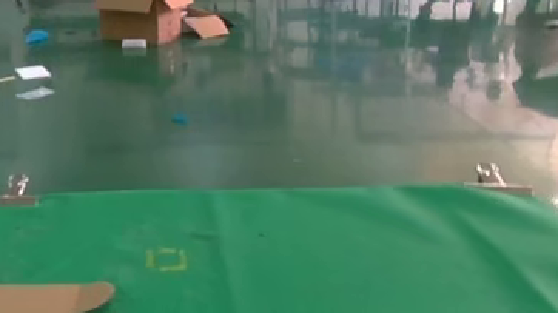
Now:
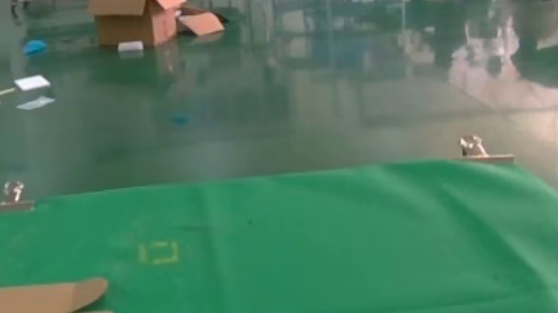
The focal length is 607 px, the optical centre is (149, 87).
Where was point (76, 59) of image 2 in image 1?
[78, 52]
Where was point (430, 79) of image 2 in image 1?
[430, 99]
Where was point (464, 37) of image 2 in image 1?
[467, 60]
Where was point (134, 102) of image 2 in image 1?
[134, 100]
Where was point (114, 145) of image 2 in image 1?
[111, 142]
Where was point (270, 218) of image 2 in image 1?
[282, 232]
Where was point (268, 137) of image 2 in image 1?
[266, 146]
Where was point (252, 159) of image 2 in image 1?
[248, 166]
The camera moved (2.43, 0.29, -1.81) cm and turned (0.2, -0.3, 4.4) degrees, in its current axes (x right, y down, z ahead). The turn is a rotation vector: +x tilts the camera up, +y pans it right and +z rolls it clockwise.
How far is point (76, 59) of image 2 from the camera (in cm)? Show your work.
In image 1: (78, 52)
Lens distortion: small
With the camera's turn undone = (78, 52) rotated by (-0.2, 0.3, -4.4) degrees = (79, 60)
Parallax in x = 79 - 76 = 3 px, too small to triangulate
Estimated depth ≈ 479.4 cm
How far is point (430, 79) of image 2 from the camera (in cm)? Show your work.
In image 1: (430, 99)
Lens distortion: small
With the camera's turn undone = (430, 99) rotated by (-0.2, 0.3, -4.4) degrees = (434, 79)
Parallax in x = 434 - 430 = 4 px, too small to triangulate
Estimated depth ≈ 357.7 cm
